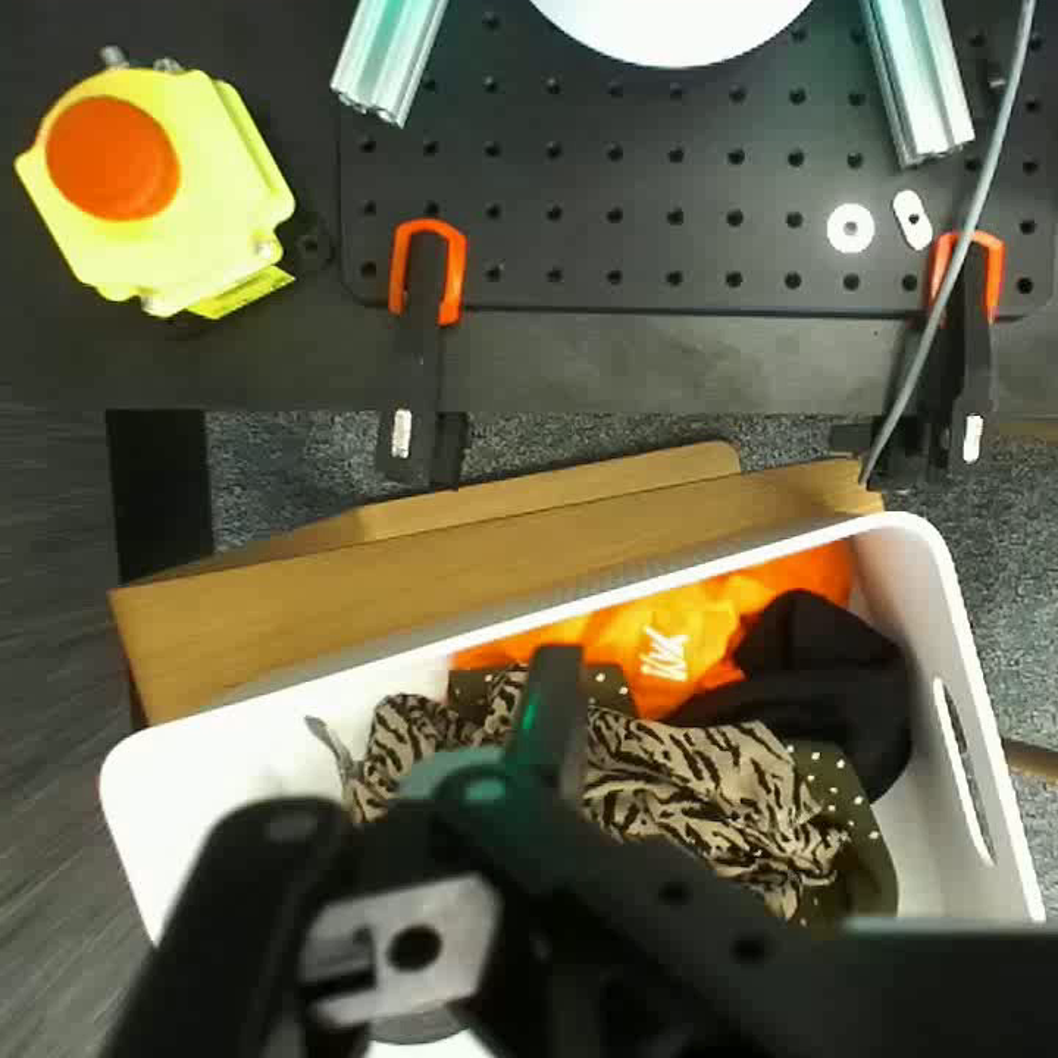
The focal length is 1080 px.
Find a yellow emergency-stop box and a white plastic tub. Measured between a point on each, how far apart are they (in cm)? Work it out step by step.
Yellow emergency-stop box: at (206, 222), depth ≈ 40.8 cm
White plastic tub: at (935, 869), depth ≈ 64.0 cm
Difference across the image ≈ 45.9 cm
Depth difference = 64.0 - 40.8 = 23.2 cm
Distance = √(difference across the image² + depth difference²) = √(45.9² + 23.2²) = 51.4 cm
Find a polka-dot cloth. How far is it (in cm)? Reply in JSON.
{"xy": [866, 860], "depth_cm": 56.4}
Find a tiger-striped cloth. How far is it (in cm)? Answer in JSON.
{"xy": [684, 773], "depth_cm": 54.9}
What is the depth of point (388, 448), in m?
0.43
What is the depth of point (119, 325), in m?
0.47
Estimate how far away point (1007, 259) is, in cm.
47.0
